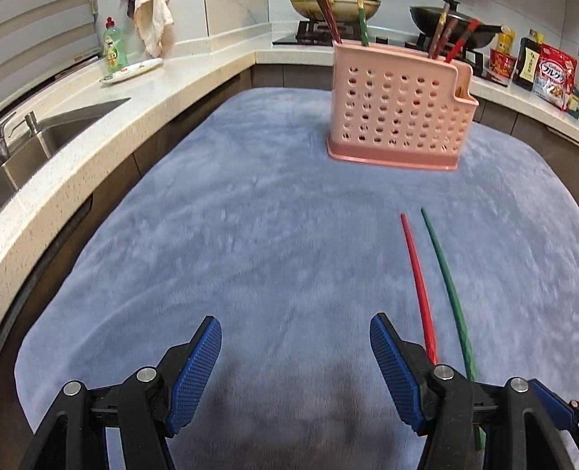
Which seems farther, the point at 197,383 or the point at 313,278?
the point at 313,278

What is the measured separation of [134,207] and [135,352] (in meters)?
0.17

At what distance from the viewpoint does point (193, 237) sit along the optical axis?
0.25m

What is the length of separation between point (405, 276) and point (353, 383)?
0.337 feet

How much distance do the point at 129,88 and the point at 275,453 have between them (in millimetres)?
699

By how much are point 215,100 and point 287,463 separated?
0.62 metres

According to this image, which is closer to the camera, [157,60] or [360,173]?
[360,173]

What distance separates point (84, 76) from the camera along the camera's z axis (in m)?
0.65

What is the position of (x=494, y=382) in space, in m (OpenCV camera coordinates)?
(0.160, 0.114, 0.151)

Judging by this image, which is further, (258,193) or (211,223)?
(258,193)

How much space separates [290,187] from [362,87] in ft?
0.46

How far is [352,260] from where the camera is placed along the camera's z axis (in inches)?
9.24

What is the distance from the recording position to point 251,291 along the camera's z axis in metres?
0.21

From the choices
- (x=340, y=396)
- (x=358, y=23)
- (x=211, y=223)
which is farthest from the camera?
(x=358, y=23)

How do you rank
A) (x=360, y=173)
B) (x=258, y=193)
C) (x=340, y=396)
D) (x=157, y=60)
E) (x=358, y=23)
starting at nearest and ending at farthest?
(x=340, y=396) < (x=258, y=193) < (x=360, y=173) < (x=157, y=60) < (x=358, y=23)

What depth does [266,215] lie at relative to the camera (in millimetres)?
272

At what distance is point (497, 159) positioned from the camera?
0.37 metres

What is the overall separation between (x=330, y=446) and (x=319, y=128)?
0.40m

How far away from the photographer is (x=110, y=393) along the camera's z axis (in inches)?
2.61

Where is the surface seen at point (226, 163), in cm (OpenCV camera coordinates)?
(-7.9, -9.1, 33.8)

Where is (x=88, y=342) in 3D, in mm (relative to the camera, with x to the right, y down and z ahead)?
(-169, 88, 175)

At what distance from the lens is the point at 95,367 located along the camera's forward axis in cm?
16.3

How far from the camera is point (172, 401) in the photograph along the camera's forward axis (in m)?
0.07
